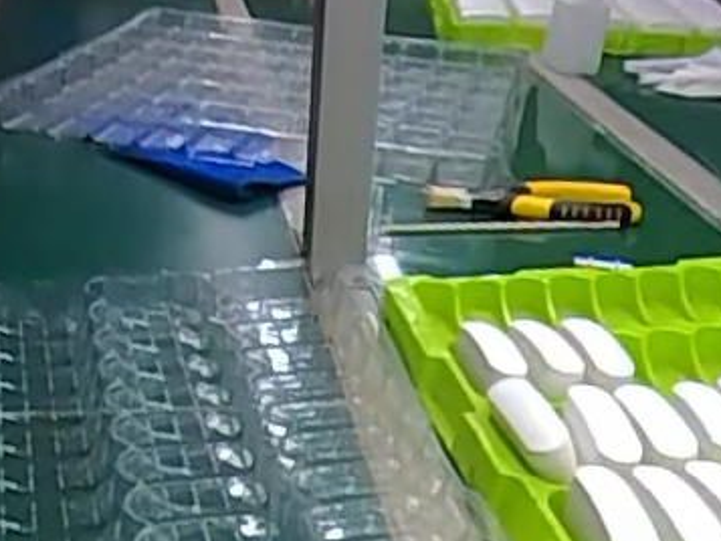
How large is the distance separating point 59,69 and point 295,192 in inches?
13.82

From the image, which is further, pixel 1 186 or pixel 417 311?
pixel 1 186

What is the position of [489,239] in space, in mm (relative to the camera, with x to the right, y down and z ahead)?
(101, -25, 927)

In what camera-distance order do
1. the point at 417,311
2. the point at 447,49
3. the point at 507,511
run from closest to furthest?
1. the point at 507,511
2. the point at 417,311
3. the point at 447,49

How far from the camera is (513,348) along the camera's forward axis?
651 millimetres

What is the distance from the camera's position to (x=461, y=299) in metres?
0.751

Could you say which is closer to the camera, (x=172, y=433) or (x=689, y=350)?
(x=172, y=433)

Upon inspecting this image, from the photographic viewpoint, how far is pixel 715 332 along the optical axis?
729 millimetres

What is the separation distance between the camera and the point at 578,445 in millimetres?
563

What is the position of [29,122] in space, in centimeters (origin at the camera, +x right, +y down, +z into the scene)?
(-30.0, -13.4, 104.5)

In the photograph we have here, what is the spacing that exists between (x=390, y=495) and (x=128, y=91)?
0.674m

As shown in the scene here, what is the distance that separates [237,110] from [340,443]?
1.627ft

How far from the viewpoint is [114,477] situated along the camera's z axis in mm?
555

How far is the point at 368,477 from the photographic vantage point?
0.585 meters

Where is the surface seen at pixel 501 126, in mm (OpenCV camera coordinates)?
(122, -125, 1026)

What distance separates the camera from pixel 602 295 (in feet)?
2.550

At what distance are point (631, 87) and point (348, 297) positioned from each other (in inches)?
28.02

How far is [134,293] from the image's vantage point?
72.6 cm

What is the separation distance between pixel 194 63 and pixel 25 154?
0.266 meters

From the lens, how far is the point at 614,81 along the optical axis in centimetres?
141.5

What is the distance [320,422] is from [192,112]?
1.634 feet

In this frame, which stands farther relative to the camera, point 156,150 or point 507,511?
point 156,150

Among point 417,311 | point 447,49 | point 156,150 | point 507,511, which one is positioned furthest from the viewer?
point 447,49
